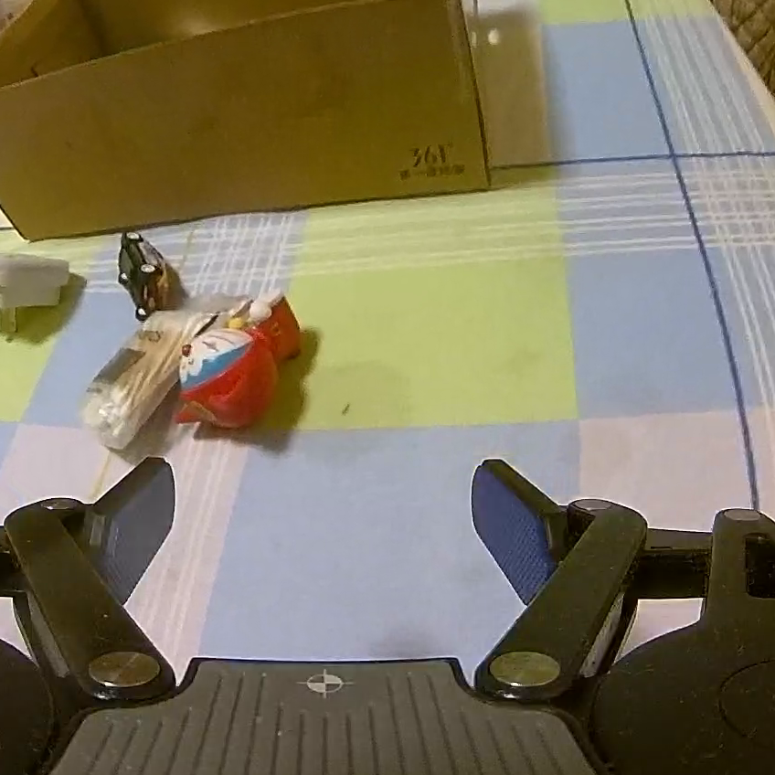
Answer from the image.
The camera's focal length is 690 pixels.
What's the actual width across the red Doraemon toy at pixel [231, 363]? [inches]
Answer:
~1.7 inches
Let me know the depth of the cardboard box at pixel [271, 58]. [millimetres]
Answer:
~328 millimetres
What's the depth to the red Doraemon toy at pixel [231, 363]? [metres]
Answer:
~0.291 metres
